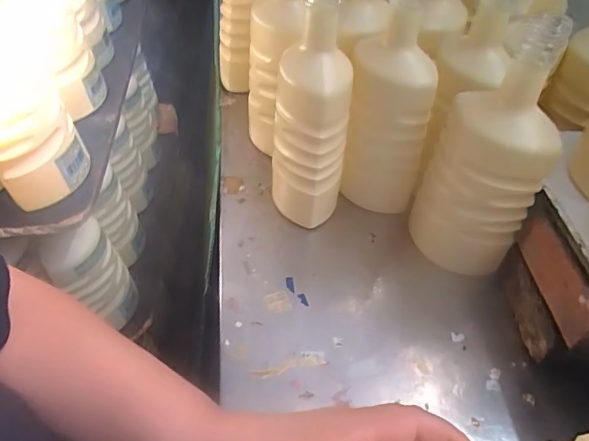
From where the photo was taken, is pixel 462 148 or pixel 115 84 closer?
pixel 462 148

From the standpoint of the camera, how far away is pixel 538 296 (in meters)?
0.413

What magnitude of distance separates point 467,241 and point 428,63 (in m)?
0.177

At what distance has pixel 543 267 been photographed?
0.397 meters

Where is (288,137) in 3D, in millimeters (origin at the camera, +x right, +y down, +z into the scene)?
(-5, -82, 454)

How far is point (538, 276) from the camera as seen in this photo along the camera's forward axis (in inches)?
15.83

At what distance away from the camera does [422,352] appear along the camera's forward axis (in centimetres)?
43.0

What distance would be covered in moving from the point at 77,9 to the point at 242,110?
23.4 centimetres

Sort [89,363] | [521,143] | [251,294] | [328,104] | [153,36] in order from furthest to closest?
[153,36], [251,294], [328,104], [521,143], [89,363]

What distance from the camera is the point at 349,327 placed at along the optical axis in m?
0.444

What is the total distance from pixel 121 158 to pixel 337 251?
1.381 ft

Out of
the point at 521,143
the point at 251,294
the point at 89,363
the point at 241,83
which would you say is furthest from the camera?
the point at 241,83

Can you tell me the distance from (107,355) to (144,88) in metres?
0.682

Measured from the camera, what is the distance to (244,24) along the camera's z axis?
59.7cm

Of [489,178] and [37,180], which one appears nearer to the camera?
[489,178]

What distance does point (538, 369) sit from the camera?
0.424 metres

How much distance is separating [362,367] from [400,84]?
26.9 centimetres

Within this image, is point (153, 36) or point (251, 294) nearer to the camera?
point (251, 294)

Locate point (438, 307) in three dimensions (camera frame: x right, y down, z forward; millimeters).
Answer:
(149, 90, 465)

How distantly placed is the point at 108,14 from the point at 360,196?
464 millimetres

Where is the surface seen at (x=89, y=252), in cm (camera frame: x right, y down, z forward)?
(-26.3, 4.2, 59.7)

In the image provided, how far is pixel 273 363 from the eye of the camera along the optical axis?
414 mm

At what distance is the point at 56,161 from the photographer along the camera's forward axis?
0.480m
